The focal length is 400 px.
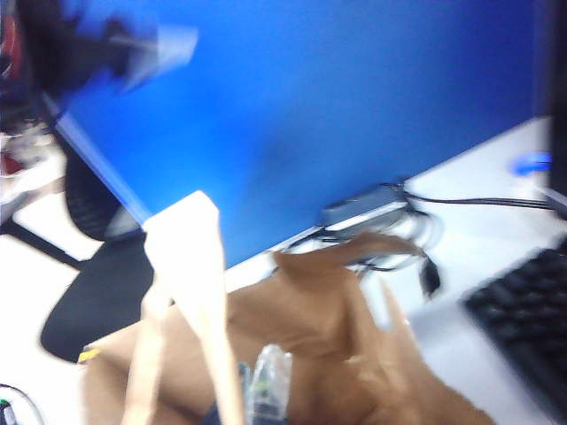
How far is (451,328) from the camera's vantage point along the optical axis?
0.442m

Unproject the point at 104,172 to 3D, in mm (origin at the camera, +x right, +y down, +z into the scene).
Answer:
(-224, -48, 493)

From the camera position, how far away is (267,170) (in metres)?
0.555

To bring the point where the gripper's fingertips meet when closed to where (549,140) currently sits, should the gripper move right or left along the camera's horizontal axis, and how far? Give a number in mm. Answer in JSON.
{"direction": "right", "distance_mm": 214}

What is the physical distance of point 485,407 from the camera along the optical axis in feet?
1.236

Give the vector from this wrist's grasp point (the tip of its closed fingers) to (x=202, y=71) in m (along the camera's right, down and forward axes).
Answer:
(-0.088, -0.194, 0.358)

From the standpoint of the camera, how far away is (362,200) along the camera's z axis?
23.53 inches

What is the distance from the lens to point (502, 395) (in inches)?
14.88

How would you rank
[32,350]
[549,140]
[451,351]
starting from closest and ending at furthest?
[549,140] → [451,351] → [32,350]

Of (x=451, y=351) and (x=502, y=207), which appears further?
(x=502, y=207)

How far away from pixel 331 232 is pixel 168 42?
1.061ft

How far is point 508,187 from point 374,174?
0.593 feet

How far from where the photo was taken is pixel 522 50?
55.7cm

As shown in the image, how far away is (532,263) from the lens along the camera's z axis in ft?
1.378

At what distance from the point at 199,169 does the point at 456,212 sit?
352mm

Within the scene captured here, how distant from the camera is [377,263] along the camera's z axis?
542mm

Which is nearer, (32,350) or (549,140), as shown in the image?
(549,140)

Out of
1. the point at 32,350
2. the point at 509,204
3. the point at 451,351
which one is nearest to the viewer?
the point at 451,351

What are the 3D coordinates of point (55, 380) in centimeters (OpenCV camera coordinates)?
(-36.0, 26.1, 62.3)

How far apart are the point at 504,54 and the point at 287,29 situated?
1.025ft

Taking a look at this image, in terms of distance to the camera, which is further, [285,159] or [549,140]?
[285,159]

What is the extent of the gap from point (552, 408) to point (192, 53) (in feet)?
1.577

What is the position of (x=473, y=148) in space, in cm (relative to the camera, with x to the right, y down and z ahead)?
(29.0, -9.9, 63.4)

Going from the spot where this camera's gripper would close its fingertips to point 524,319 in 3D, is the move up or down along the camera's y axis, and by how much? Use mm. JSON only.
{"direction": "down", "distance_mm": 66}

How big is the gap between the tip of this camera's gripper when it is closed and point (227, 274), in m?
0.557

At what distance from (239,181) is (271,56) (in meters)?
0.171

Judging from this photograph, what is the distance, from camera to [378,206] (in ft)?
1.893
